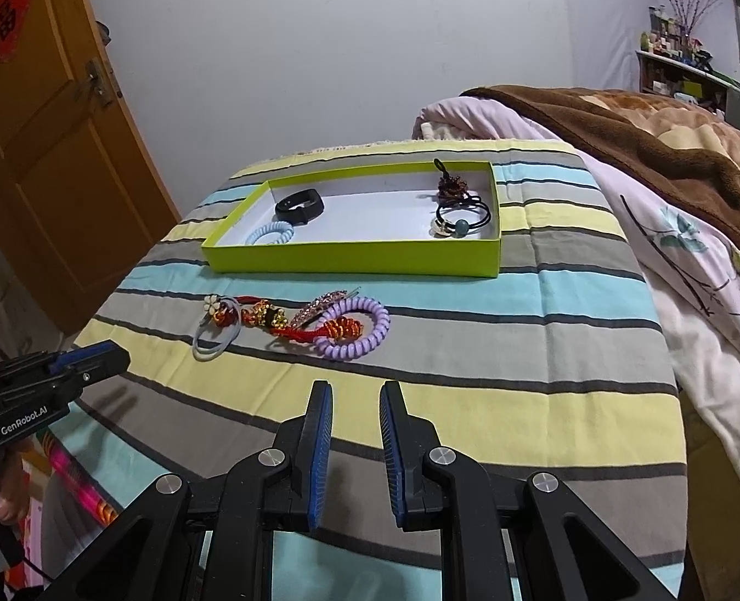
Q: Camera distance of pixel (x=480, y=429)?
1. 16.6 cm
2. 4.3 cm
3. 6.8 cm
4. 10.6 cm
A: 1. 16.6 cm
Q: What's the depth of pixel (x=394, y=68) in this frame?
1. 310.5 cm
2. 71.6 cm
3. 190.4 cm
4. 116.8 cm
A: 4. 116.8 cm
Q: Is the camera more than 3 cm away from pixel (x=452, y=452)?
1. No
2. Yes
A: 2. Yes
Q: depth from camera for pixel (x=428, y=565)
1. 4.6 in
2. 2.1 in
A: 1. 4.6 in
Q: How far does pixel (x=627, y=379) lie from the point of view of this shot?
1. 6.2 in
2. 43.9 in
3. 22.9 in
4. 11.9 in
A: 1. 6.2 in
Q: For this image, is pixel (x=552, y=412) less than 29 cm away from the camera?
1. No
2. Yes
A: 2. Yes
